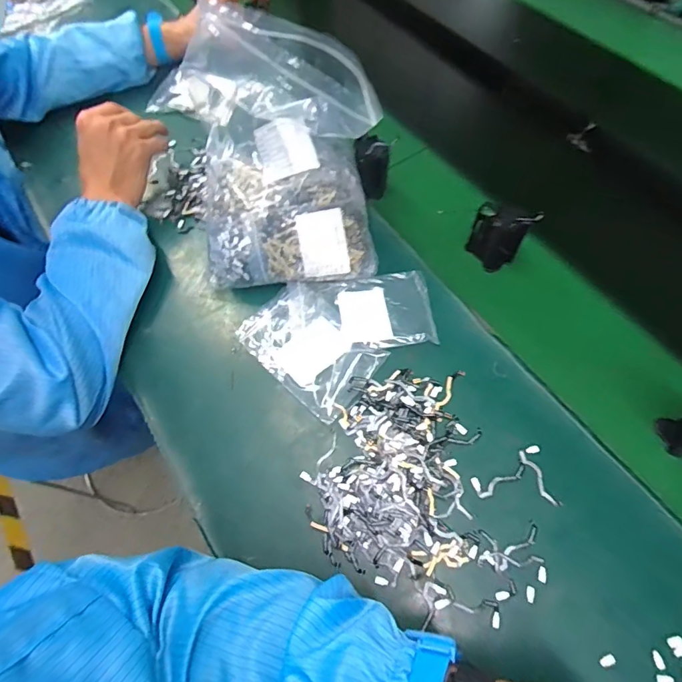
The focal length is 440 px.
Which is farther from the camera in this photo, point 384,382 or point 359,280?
point 359,280

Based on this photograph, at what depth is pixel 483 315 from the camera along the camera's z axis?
46.2 cm

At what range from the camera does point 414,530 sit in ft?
1.22

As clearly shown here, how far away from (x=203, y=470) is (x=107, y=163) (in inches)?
13.73

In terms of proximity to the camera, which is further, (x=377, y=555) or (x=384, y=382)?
(x=384, y=382)

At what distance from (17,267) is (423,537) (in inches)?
23.34

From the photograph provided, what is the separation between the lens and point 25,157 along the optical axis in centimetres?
61.1

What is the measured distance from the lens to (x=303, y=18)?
365 mm

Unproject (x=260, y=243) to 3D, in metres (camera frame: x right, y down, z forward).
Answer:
(-0.082, -0.099, 0.444)

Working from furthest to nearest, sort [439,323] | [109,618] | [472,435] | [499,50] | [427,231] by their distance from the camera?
1. [499,50]
2. [427,231]
3. [439,323]
4. [472,435]
5. [109,618]

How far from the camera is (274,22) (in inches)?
14.48

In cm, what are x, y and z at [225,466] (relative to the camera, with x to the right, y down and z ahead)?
(-11.0, 12.1, 41.8)

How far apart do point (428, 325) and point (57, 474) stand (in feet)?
2.34

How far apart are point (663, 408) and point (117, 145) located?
2.064 feet

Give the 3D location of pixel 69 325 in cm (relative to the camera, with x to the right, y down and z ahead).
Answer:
(-26.6, -1.5, 42.7)

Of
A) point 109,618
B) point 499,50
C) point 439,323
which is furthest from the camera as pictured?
point 499,50

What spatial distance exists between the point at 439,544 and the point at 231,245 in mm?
347

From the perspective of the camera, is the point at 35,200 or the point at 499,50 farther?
the point at 499,50

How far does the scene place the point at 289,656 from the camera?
259 millimetres

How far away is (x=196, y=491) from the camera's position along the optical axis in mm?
407

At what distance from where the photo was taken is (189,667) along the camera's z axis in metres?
0.28

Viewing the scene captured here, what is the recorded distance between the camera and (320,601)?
0.942 feet

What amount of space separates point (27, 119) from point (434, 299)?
0.65 meters
